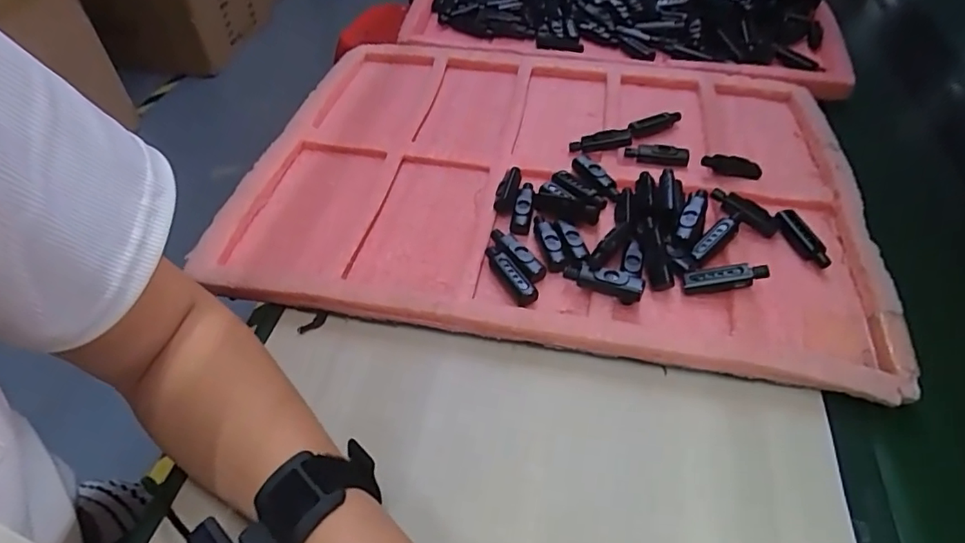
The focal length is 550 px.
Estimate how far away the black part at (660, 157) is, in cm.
50.0
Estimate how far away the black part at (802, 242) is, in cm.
42.4
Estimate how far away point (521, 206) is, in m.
0.447
